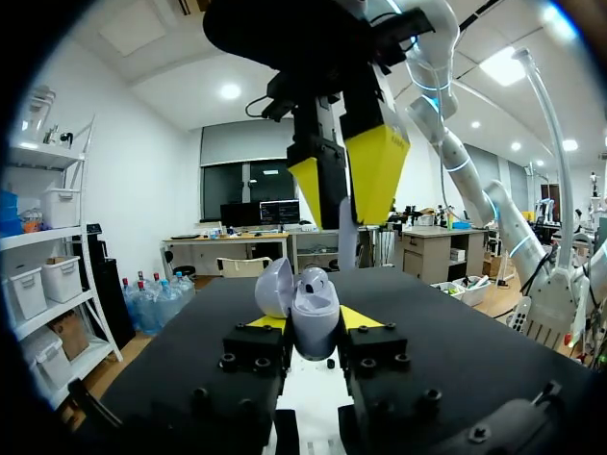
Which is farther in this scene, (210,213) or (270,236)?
(210,213)

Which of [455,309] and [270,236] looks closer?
[455,309]

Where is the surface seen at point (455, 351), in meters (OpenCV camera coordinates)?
(0.233, 0.193, 0.202)

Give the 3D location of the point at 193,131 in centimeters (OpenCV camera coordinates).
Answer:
(-186.5, -161.8, 277.8)

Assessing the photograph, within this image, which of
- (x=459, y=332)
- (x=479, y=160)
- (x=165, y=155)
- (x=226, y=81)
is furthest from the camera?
(x=479, y=160)

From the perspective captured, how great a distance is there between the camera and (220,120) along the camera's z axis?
2.63m

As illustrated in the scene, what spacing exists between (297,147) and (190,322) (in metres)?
0.43

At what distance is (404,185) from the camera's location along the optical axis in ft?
9.36

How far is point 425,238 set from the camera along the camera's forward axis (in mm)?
1600

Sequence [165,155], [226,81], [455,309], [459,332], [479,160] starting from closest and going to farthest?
[459,332]
[455,309]
[226,81]
[165,155]
[479,160]

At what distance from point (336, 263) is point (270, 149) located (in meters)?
1.94

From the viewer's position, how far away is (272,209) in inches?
106.32

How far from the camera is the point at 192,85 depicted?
1587 mm

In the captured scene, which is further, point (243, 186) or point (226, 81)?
point (243, 186)

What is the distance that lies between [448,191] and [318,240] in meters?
2.47

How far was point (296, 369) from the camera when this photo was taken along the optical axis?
0.23 m

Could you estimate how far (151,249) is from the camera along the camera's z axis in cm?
192.4

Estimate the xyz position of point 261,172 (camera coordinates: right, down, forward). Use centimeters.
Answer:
(-64.4, -82.8, 294.6)

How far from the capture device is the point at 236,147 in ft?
9.39

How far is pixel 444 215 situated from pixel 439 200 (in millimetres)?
759

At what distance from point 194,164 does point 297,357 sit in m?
3.32

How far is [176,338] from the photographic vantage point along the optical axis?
11.43 inches

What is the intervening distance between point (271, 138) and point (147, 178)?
6.184 feet
